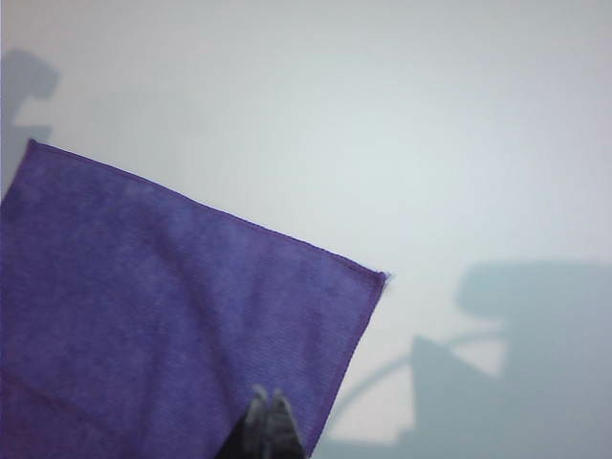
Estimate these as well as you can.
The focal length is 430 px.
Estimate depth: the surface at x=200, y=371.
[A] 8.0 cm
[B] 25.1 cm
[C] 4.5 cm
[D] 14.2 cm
B
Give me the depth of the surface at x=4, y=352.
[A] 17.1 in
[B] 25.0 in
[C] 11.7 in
C
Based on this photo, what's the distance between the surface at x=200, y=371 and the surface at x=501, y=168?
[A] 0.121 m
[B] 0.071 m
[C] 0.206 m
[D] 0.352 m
C
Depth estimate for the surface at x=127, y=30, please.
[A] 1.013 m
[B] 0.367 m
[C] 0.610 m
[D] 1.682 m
B
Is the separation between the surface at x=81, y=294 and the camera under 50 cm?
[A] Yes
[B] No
A
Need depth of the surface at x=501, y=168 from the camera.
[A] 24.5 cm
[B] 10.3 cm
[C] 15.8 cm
A
